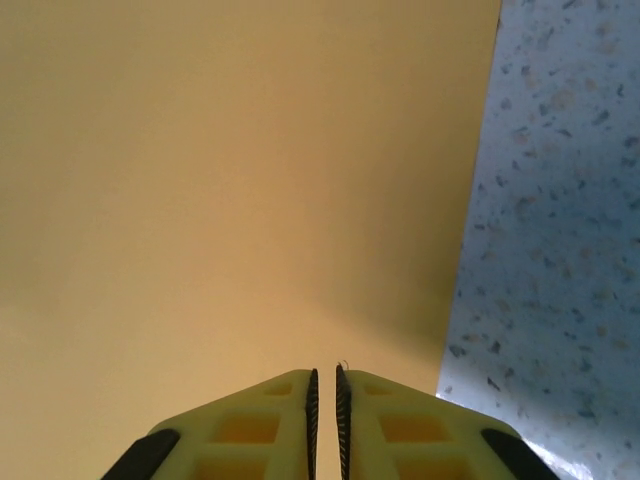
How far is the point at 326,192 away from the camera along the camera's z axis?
121 millimetres

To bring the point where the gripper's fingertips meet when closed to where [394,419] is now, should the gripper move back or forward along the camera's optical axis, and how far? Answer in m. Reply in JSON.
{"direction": "back", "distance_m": 0.023}

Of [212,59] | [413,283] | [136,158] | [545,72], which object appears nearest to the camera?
[545,72]

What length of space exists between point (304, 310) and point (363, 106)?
6.6 centimetres

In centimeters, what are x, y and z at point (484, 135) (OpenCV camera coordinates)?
(4.1, -2.7, 9.7)

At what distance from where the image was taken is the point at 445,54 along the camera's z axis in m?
0.100

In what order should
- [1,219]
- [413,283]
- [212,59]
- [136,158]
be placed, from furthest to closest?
[1,219]
[136,158]
[212,59]
[413,283]

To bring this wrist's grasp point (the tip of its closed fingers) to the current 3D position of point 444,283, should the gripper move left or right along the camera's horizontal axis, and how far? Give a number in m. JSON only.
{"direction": "right", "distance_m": 0.032}

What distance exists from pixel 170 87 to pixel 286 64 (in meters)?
0.054

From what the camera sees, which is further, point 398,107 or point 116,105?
point 116,105

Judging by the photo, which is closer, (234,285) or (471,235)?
(471,235)

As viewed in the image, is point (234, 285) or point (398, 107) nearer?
point (398, 107)

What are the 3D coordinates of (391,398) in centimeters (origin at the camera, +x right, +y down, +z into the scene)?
(1.3, 2.9, 7.4)

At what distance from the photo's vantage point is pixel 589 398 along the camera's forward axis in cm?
9.2

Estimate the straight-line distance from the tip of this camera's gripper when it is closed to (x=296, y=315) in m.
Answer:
0.041

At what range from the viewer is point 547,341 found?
0.095 meters

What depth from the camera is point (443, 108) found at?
10.1cm

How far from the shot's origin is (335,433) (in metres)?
0.129

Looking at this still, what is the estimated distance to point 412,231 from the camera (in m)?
0.109

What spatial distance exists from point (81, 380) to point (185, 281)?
4.08 inches

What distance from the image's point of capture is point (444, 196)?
0.340 feet

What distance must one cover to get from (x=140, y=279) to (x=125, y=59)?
0.092 meters

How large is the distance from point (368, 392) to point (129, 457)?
4.3 cm

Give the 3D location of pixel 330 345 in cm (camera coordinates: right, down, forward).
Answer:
(0.3, 3.3, 12.6)

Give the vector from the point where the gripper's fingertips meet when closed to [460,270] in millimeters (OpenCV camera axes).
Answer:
(35, -28, 11)

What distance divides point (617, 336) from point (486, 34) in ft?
0.254

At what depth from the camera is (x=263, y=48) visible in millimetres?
127
